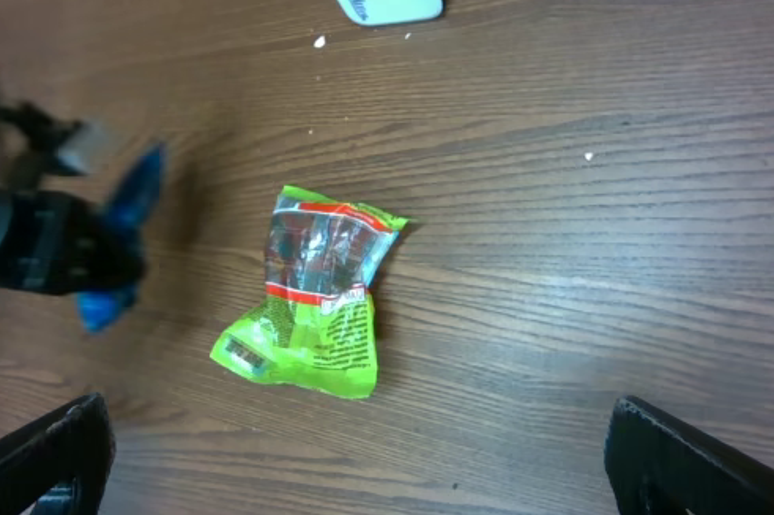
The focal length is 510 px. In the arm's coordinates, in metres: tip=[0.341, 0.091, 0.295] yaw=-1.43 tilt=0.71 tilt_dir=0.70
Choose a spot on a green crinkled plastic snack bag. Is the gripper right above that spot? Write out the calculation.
Green crinkled plastic snack bag: pixel (300, 342)
Going straight down, the gripper lands at: (533, 343)
Error right in the picture: about -0.171 m
Error up in the picture: about -0.002 m
Picture right, in the arm's axes = (cos(yaw), sin(yaw)) = (cos(-1.43), sin(-1.43)) = (0.140, -0.990)
Picture up, in the arm's axes = (-sin(yaw), cos(yaw)) = (0.990, 0.140)
Move = error right * picture right + error up * picture up = -0.171 * (0.140, -0.990) + (-0.002) * (0.990, 0.140) = (-0.026, 0.169) m
Target = tip + move = (0.341, 0.091) + (-0.026, 0.169) = (0.315, 0.260) m
Distance to move = sqrt((-0.026)^2 + 0.169^2) = 0.171 m
Lined up (within 0.02 m)? 0.171 >= 0.02, so no
